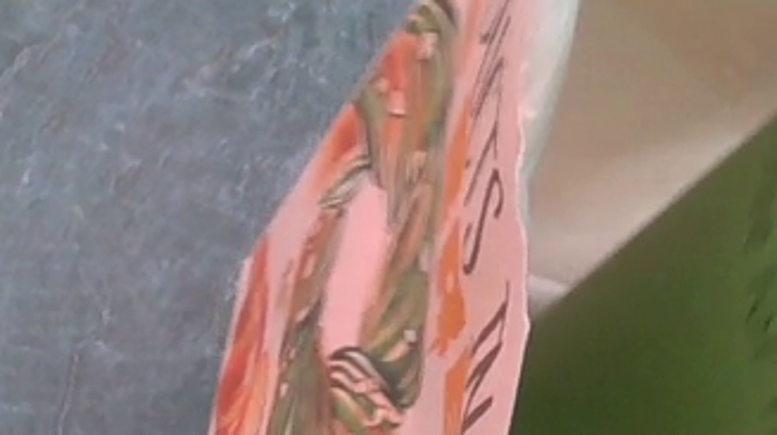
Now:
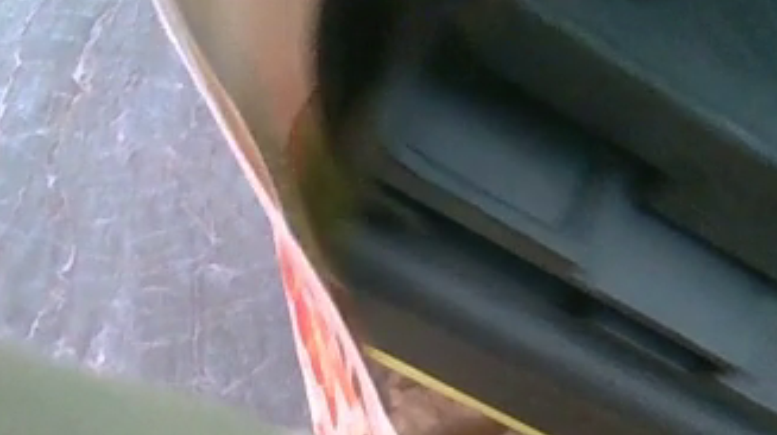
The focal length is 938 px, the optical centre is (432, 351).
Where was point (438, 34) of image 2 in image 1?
moved
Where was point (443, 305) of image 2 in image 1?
moved
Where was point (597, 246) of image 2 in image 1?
moved
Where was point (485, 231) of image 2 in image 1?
moved
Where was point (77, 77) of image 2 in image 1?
out of view
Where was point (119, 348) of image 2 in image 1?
out of view
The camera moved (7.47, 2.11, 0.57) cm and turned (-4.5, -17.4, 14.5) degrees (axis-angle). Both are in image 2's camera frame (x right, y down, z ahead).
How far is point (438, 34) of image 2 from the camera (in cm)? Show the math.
Match in image 1: it moved, so can't triangulate
Estimated depth ≈ 8.0 cm
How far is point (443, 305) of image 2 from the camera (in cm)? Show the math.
Match in image 1: it moved, so can't triangulate
Estimated depth ≈ 9.3 cm
